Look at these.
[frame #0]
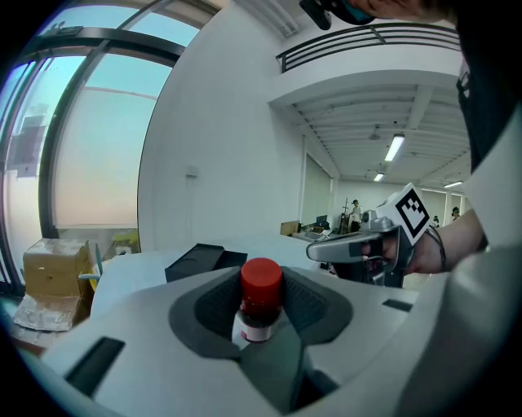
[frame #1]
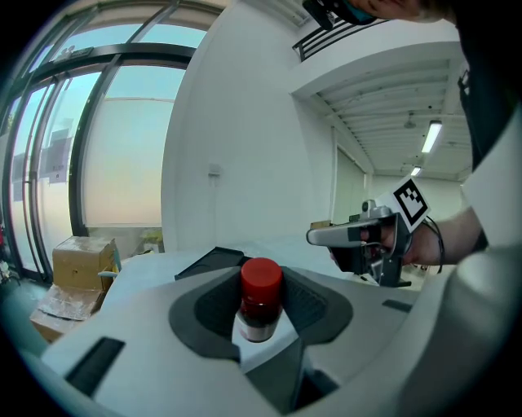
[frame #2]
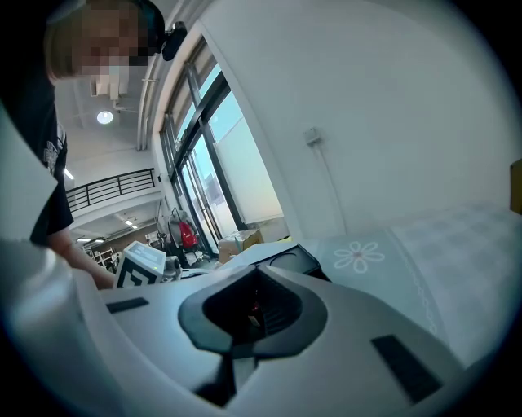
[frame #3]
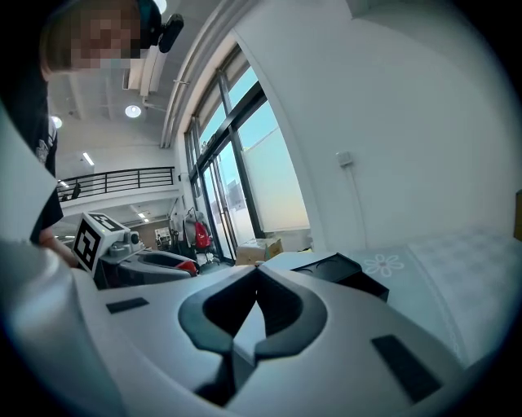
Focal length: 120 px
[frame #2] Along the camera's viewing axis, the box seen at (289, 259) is 0.34 m out.
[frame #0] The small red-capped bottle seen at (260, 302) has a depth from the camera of 0.08 m.
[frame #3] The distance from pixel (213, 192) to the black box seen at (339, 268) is 2.63 m.
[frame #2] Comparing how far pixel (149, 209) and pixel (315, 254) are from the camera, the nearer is pixel (315, 254).
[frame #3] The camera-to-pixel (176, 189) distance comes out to 3.93 m.
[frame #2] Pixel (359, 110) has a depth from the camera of 0.42 m.
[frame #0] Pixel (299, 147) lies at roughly 2.10 m from the camera.
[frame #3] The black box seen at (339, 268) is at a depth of 0.33 m.
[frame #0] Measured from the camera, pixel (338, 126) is 1.90 m away.
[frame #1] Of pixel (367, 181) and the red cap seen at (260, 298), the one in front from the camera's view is the red cap seen at (260, 298).
